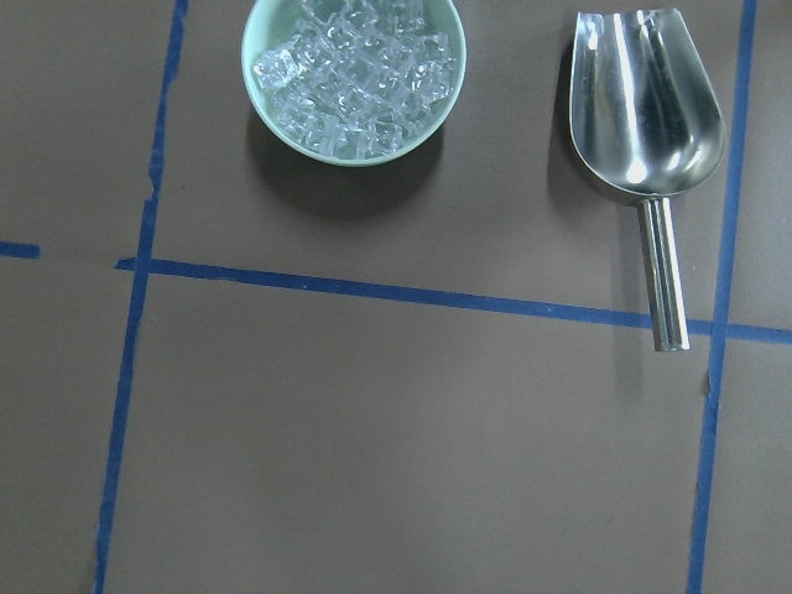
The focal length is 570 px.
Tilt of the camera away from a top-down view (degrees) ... 2
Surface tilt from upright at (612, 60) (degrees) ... 82
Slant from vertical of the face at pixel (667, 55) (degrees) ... 70
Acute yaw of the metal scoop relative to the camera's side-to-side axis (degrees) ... 83
